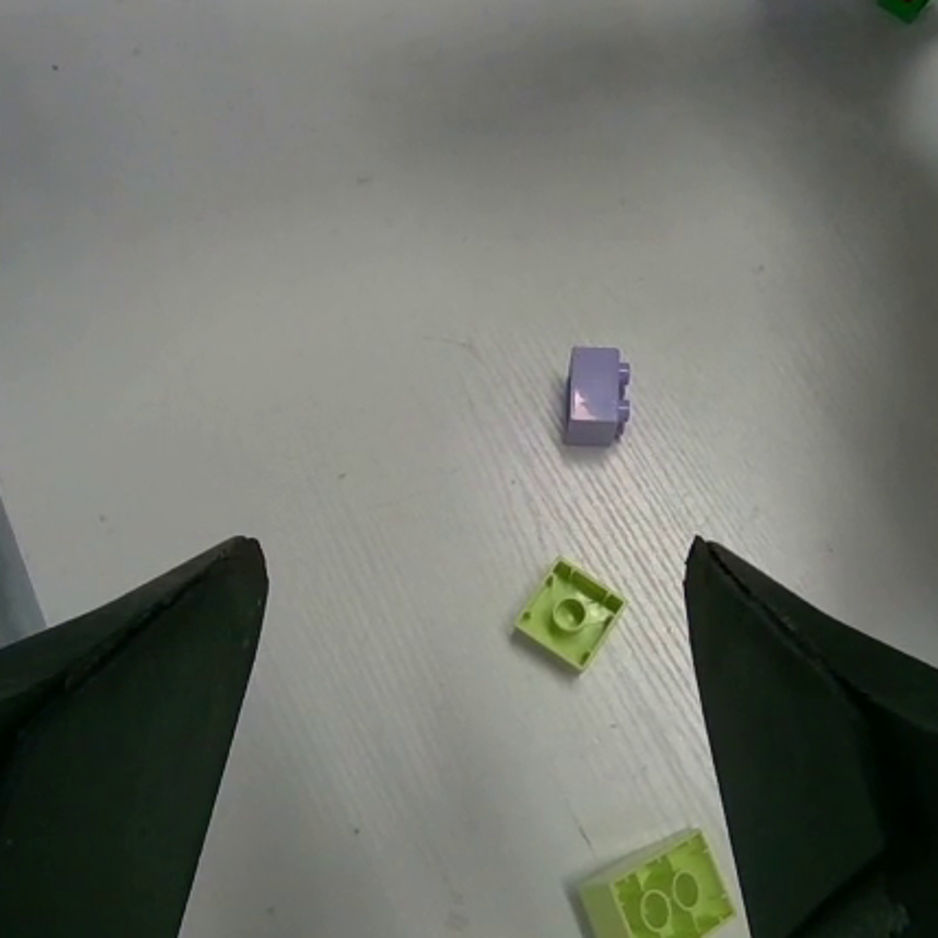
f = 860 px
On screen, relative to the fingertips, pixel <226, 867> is lower.
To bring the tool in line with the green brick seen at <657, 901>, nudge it right.
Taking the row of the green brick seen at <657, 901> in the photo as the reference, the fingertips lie above it.
